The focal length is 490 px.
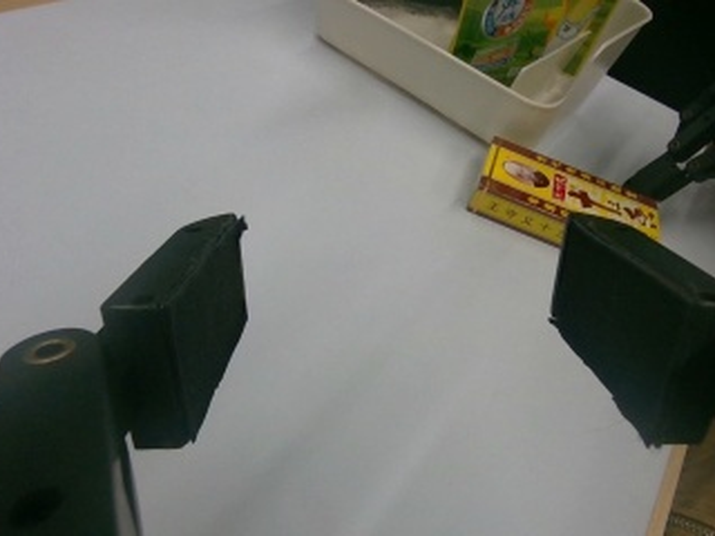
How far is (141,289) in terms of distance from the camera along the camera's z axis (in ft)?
0.253

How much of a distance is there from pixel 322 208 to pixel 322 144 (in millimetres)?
62

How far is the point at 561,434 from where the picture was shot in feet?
0.753

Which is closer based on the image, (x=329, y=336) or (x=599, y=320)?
(x=599, y=320)

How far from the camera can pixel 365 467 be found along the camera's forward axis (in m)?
0.202

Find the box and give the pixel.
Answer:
(566, 202)

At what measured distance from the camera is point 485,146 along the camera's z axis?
1.209ft

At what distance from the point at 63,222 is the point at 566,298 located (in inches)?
9.68

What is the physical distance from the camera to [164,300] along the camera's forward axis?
0.074 meters

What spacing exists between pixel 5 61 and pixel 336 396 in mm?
309

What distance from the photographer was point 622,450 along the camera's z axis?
23.1cm

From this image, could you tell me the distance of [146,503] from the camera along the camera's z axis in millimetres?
179

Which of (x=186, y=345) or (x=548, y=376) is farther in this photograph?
(x=548, y=376)

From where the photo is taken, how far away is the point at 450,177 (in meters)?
0.336

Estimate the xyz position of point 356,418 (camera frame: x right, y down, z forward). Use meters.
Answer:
(0.000, 0.067, 0.215)

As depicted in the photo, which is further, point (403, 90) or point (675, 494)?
point (403, 90)

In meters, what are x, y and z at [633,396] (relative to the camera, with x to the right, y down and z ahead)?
(0.050, 0.023, 0.085)

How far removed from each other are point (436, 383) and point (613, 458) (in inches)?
3.60
